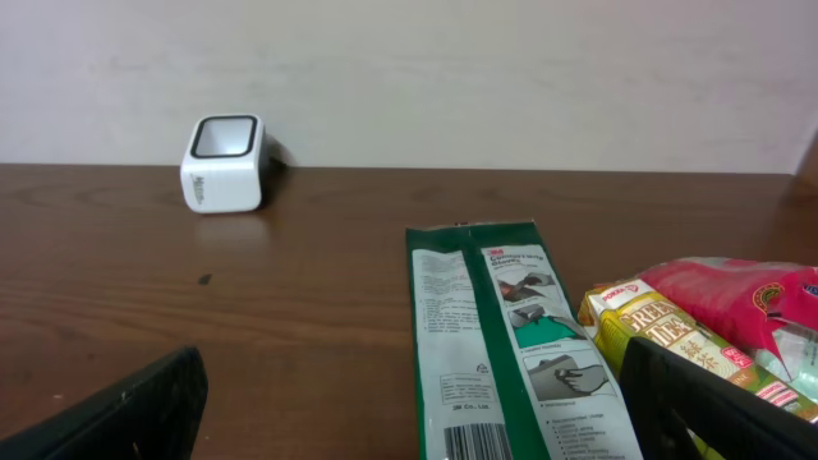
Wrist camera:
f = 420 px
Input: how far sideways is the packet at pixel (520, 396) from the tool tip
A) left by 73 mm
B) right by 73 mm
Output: B) right by 73 mm
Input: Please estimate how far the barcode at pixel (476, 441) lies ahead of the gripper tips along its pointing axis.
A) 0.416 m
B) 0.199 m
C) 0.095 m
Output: C) 0.095 m
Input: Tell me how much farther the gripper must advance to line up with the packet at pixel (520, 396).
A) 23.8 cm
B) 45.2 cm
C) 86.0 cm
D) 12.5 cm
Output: D) 12.5 cm
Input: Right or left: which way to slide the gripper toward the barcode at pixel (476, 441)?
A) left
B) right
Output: B) right
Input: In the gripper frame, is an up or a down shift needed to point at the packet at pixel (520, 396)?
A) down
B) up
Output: A) down
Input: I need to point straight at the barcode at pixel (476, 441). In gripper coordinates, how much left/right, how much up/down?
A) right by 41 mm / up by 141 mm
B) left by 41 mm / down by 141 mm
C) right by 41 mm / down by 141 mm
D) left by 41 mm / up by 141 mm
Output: C) right by 41 mm / down by 141 mm
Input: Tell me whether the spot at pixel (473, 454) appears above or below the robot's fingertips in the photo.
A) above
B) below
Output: B) below
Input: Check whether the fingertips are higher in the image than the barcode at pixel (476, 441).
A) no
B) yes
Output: B) yes
